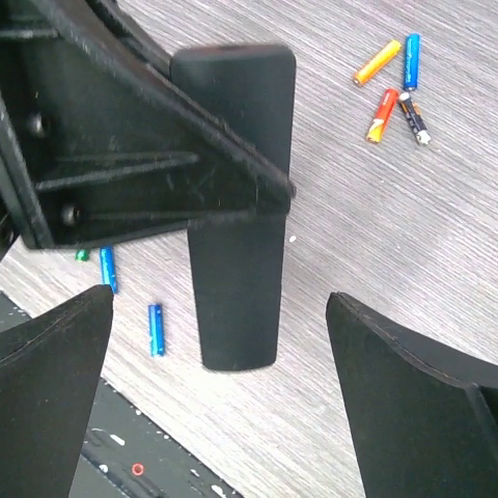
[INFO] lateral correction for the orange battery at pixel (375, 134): Right.
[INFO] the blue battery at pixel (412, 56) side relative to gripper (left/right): Right.
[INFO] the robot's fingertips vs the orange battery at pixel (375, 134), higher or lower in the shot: Lower.
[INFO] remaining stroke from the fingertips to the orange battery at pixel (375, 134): 188 mm.
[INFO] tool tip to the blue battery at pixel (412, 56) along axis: 235 mm.
